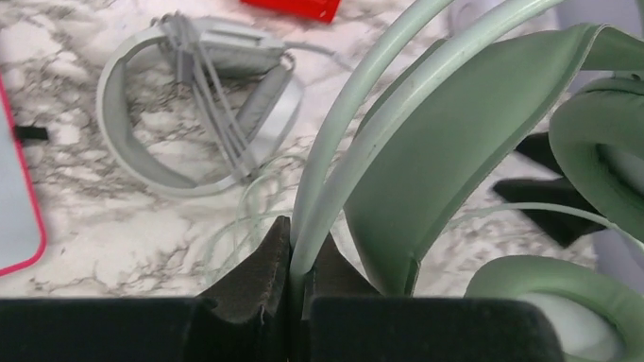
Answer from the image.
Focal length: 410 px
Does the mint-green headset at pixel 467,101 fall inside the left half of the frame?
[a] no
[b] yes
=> a
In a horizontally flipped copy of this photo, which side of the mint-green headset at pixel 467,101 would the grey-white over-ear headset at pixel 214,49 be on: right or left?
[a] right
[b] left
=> a
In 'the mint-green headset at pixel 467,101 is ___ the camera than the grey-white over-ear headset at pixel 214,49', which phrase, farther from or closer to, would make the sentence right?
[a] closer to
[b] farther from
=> a
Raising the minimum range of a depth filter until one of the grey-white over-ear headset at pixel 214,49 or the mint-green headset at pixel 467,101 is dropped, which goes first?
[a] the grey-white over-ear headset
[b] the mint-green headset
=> b
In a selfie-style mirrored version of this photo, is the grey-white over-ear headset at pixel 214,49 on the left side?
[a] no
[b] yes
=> a
